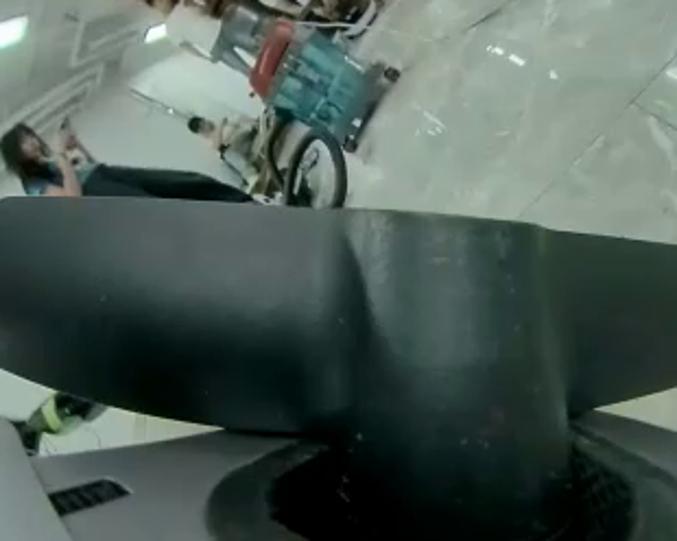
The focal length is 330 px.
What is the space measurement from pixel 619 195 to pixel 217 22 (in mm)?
3874

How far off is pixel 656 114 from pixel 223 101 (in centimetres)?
589.8

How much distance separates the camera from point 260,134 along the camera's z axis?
363.2cm

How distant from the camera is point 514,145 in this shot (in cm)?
40.6

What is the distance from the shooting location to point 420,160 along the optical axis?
0.651m

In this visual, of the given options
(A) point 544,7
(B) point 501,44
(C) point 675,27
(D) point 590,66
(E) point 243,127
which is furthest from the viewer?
(E) point 243,127

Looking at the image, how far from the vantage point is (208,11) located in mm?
2865

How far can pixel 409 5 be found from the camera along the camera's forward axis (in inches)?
51.86

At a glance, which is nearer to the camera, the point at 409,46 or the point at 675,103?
the point at 675,103

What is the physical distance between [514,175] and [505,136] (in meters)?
0.087

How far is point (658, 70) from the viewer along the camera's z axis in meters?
0.210

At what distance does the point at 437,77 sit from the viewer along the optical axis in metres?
0.715

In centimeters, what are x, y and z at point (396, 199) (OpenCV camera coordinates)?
(12.0, -15.3, 69.4)

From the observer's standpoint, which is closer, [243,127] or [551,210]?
[551,210]

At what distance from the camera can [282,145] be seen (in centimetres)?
339.9

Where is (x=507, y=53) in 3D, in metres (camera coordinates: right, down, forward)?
(0.294, -0.418, 0.484)

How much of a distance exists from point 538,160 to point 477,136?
0.166 m
